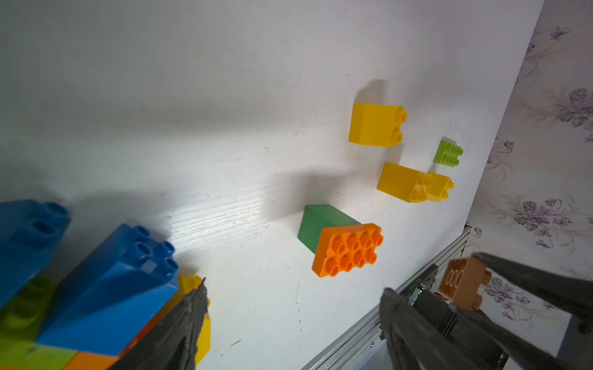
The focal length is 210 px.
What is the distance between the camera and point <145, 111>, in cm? Depth: 10 cm.
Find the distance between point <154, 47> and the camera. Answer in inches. 4 in, roughly.
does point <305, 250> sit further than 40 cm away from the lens No
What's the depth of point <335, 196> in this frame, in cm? Somewhere near 20 cm.
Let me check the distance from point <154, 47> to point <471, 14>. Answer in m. About 0.34 m apart.
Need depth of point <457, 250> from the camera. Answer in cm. The depth is 59 cm.
